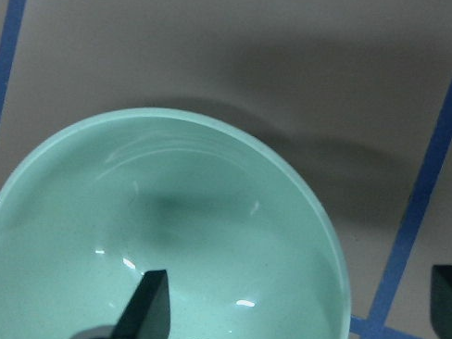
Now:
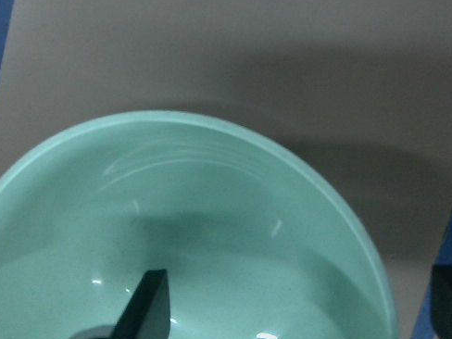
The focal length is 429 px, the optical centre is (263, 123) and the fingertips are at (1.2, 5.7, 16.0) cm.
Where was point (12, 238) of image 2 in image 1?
[28, 214]
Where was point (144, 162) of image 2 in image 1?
[142, 150]
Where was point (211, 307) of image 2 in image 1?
[196, 277]
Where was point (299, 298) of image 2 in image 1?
[274, 273]
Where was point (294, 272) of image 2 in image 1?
[270, 250]
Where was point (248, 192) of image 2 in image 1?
[233, 179]
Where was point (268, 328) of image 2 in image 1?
[246, 296]
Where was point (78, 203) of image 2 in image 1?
[83, 185]
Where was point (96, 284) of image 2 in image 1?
[98, 255]
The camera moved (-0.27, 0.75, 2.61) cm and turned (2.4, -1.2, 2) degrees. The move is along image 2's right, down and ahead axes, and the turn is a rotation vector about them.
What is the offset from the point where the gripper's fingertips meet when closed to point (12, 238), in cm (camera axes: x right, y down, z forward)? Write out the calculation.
Match in image 1: (28, 214)
Lens distortion: small
With the camera's turn undone = (28, 214) rotated by (-2.4, 1.2, -2) degrees = (41, 240)
Shift in x = 41 - 12 = 29 px
Pixels from centre = 41 - 263 = -222 px
Depth = (focal length * move right - pixels from centre * move ahead) / shift = (429 * (-0.27) - (-222) * 2.61) / 29 = (-115.83 - (-579.42)) / 29 = 463.59 / 29 = 16.0 cm
Right of the camera = (x - centre x) * depth / focal length = (12 - 263) * 16.0 / 429 = -9.4 cm
Down from the camera = (y - centre y) * depth / focal length = (238 - 123) * 16.0 / 429 = 4.3 cm
From the fingertips = (right, down, depth) - fingertips = (-9.4, 4.3, 16.0) - (1.2, 5.7, 16.0) = (-10.6, -1.4, 0.0) cm
Would closing now pinch that exact spot? no
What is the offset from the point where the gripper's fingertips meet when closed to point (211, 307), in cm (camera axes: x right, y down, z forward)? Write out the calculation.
Match in image 1: (196, 277)
Lens distortion: small
With the camera's turn undone = (196, 277) rotated by (-2.4, 1.2, -2) degrees = (210, 299)
Shift in y = 299 - 307 = -8 px, too small to triangulate
Estimated depth: about 19.4 cm
Right of the camera = (x - centre x) * depth / focal length = (211 - 263) * 19.4 / 429 = -2.4 cm
Down from the camera = (y - centre y) * depth / focal length = (307 - 123) * 19.4 / 429 = 8.3 cm
From the fingertips = (right, down, depth) - fingertips = (-2.4, 8.3, 19.4) - (1.2, 5.7, 16.0) = (-3.6, 2.6, 3.4) cm
Would closing now pinch that exact spot? no
